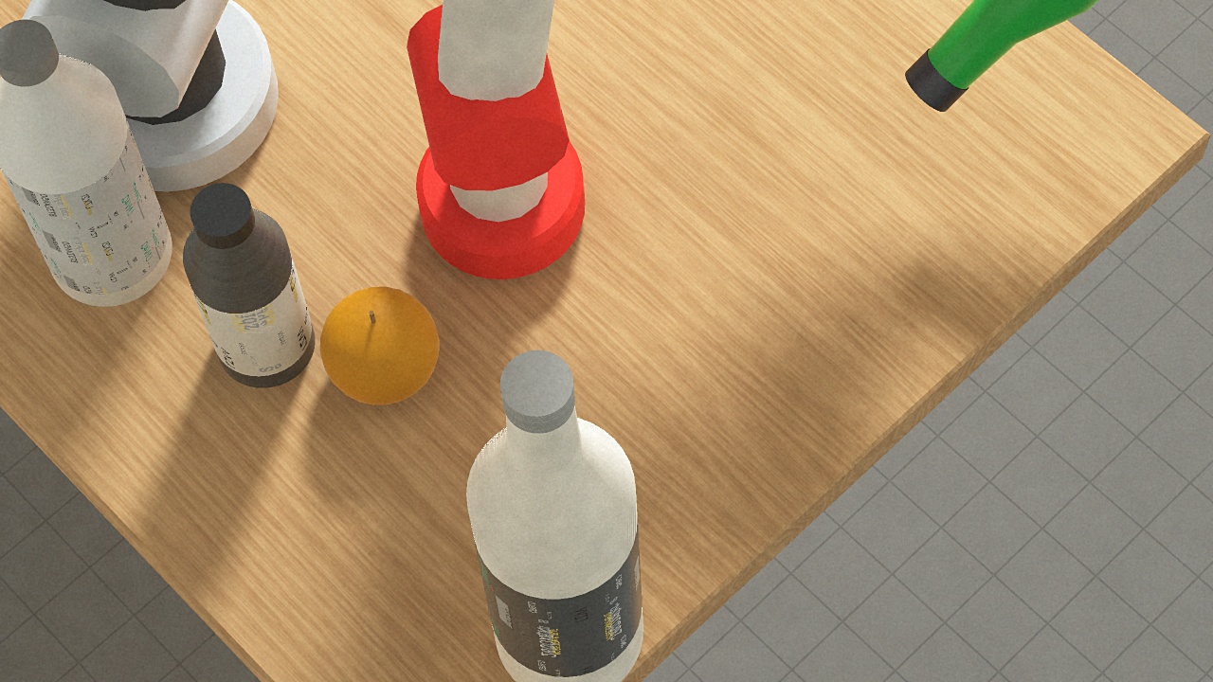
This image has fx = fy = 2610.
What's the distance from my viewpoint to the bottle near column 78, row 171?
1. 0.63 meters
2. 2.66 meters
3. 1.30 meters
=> 3.
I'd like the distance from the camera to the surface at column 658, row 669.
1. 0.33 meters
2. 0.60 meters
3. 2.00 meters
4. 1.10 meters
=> 3.
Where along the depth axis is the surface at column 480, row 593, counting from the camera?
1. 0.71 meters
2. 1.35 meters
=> 2.
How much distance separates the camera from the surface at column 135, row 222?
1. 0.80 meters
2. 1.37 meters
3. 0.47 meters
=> 2.
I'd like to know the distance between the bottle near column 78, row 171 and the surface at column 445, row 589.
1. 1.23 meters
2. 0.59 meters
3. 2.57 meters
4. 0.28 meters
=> 4.
